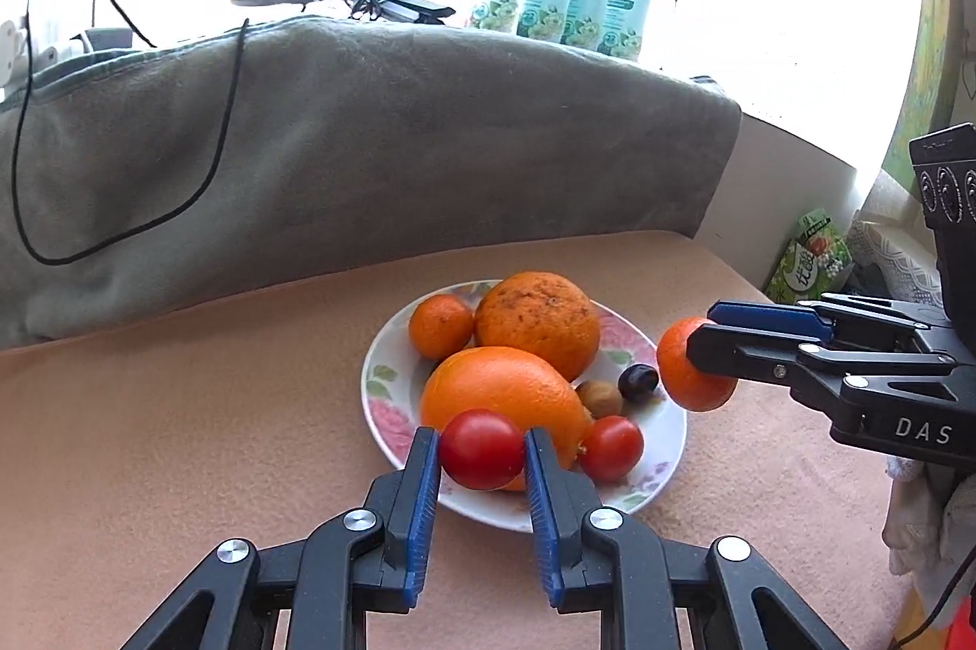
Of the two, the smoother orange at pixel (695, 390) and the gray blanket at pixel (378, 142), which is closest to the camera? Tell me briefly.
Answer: It's the smoother orange.
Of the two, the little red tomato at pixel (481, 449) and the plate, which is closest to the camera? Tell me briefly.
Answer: It's the little red tomato.
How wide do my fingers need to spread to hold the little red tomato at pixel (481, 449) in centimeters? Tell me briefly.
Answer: Best guess: 2.3 centimeters.
